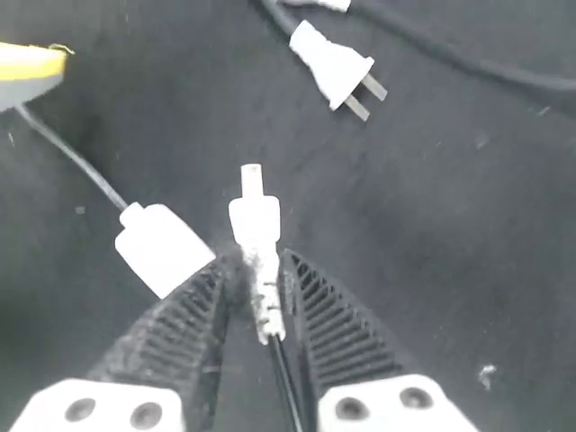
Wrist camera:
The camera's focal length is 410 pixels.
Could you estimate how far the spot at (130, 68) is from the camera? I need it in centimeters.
19.6 centimeters.
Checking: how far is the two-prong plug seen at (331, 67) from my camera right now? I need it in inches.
7.5 inches.
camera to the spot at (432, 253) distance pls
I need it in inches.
8.4 inches.
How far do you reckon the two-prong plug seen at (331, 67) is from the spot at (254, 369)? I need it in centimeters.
15.7 centimeters.
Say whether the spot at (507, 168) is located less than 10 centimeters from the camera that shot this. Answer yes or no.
No.
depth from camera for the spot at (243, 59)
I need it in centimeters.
19.8 centimeters.
